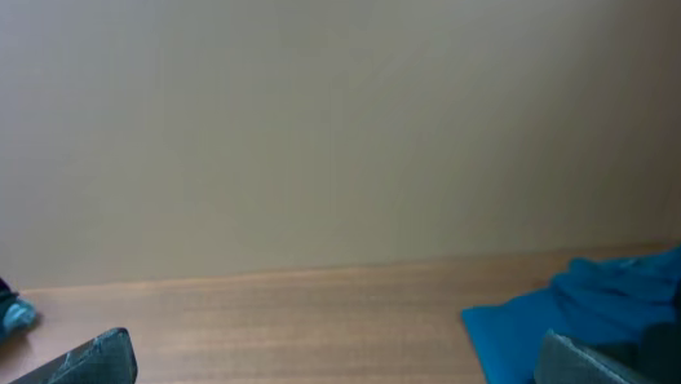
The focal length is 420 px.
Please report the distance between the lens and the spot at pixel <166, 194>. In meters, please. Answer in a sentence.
The spot at pixel <166, 194> appears at a camera distance of 0.641 metres.
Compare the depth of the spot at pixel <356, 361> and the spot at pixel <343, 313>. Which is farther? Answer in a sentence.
Seen from the camera, of the spot at pixel <356, 361> and the spot at pixel <343, 313> the further one is the spot at pixel <343, 313>.
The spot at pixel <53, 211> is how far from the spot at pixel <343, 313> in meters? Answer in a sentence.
The distance of the spot at pixel <343, 313> from the spot at pixel <53, 211> is about 0.482 metres.
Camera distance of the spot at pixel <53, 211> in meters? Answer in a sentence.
Measured from the camera, the spot at pixel <53, 211> is 0.658 metres away.
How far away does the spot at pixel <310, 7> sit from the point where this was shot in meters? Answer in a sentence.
The camera is separated from the spot at pixel <310, 7> by 0.524 metres.
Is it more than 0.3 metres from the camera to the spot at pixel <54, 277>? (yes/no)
yes
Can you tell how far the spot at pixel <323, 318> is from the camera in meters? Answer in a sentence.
The estimated depth of the spot at pixel <323, 318> from the camera is 0.577 metres.
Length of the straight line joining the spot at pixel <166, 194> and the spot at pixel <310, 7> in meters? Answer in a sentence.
The distance from the spot at pixel <166, 194> to the spot at pixel <310, 7> is 0.348 metres.
